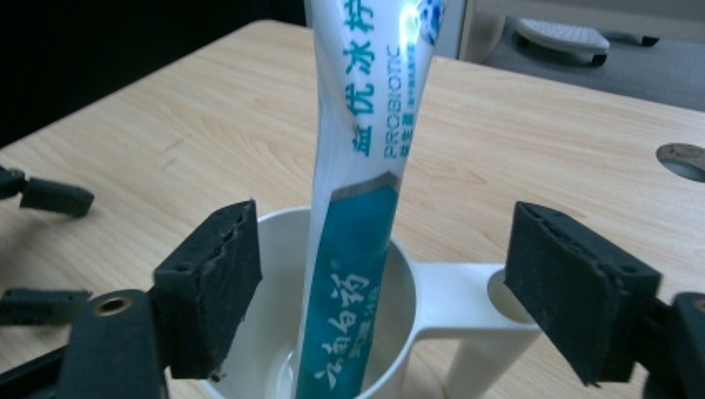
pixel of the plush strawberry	Not in the image.
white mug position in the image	(453, 295)
